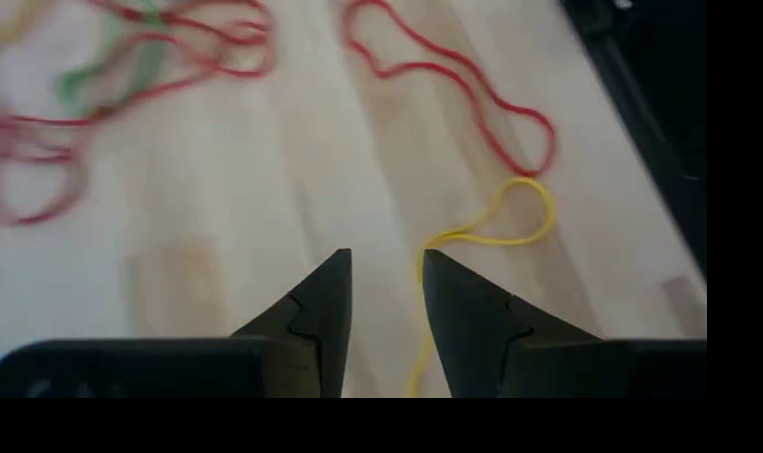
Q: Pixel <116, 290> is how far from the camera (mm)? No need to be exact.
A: Looks like 164 mm.
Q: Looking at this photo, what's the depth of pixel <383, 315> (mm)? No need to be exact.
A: It's 168 mm away.
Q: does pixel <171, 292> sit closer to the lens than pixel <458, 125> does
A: Yes
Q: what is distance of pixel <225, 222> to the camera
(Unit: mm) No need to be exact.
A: That's 174 mm.
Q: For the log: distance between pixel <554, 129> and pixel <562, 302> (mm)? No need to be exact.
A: Close to 92 mm.
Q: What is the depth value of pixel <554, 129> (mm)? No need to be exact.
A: Somewhere near 197 mm.
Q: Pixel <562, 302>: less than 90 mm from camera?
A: No
